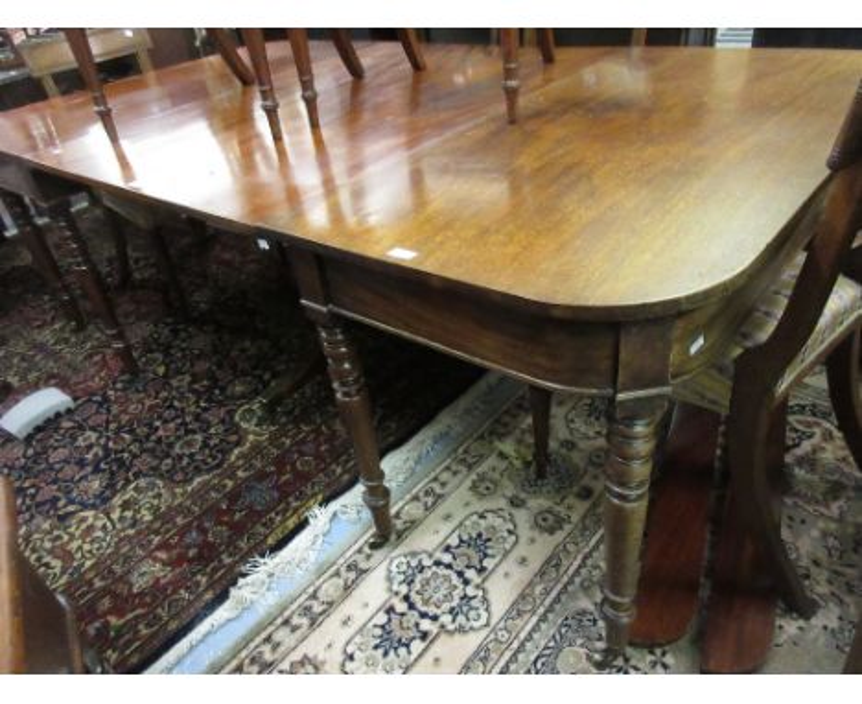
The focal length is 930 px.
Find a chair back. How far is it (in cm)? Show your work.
Location: (100, 45)
Endpoints: (24, 61), (151, 41)
Size in pixels = √((151 − 24)² + (61 − 41)²) = 129 px
Real size ≈ 44.9 cm
Depth = focal length × real size / size in pixels = 930 × 44.9 / 129 = 323.7 cm
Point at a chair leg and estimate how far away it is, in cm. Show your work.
Location: (761, 492)
Endpoints: (737, 376), (800, 614)
Size in pixels = √((800 − 737)² + (614 − 376)²) = 246 px
Real size ≈ 49.3 cm
Depth = focal length × real size / size in pixels = 930 × 49.3 / 246 = 186.4 cm
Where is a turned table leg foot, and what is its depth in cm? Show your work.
Location: (627, 513)
Endpoints: (608, 666), (638, 398)
Size in pixels = √((638 − 608)² + (666 − 398)²) = 270 px
Real size ≈ 46.6 cm
Depth = focal length × real size / size in pixels = 930 × 46.6 / 270 = 160.5 cm
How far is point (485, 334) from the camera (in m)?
1.567
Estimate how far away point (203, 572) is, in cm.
227.0
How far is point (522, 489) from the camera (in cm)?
239.4
